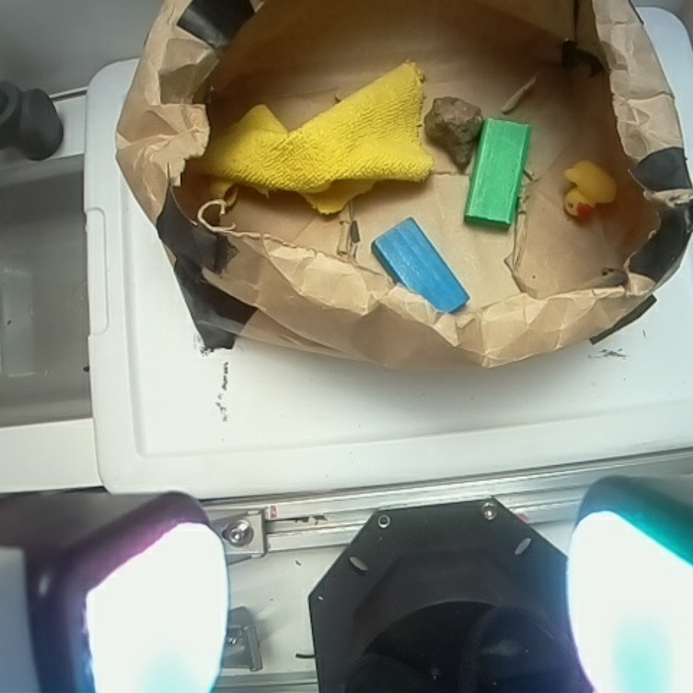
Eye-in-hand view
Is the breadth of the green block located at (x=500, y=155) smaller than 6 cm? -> Yes
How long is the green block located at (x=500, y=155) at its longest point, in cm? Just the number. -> 6.1
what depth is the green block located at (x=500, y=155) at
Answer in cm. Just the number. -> 28.1
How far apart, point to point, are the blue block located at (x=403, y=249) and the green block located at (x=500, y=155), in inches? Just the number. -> 3.2
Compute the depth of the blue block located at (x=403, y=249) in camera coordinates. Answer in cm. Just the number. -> 28.2
